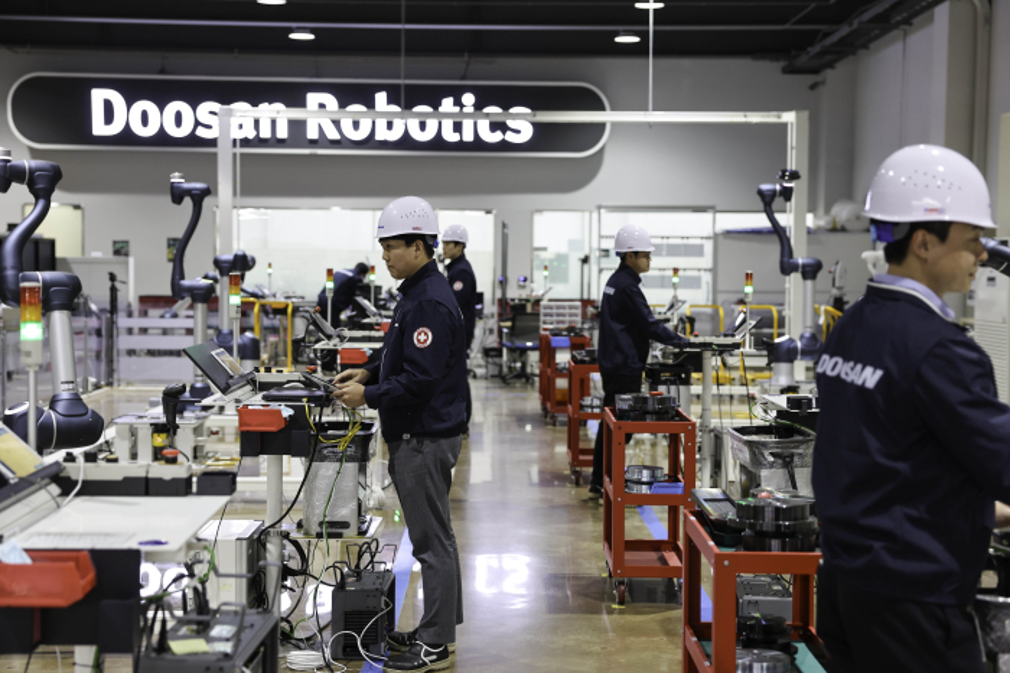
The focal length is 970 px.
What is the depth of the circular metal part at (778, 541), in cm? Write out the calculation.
Opposite edges: (742, 540), (815, 544)
Physical size ≈ 20.2 cm
Apparent size = √((815 − 742)² + (544 − 540)²) = 73 px
Distance = focal length × physical size / apparent size = 970 × 20.2 / 73 = 268.4 cm
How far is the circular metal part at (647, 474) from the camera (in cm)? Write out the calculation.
Opposite edges: (624, 474), (665, 474)
Physical size ≈ 21.0 cm
Apparent size = 665 − 624 = 41 px
Distance = focal length × physical size / apparent size = 970 × 21.0 / 41 = 496.8 cm
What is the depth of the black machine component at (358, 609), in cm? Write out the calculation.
Opposite edges: (362, 570), (362, 659)
Physical size ≈ 35.3 cm
Apparent size = 659 − 570 = 89 px
Distance = focal length × physical size / apparent size = 970 × 35.3 / 89 = 384.7 cm
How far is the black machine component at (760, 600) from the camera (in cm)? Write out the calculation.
Opposite edges: (736, 597), (792, 597)
Physical size ≈ 20.3 cm
Apparent size = 792 − 736 = 56 px
Distance = focal length × physical size / apparent size = 970 × 20.3 / 56 = 351.6 cm
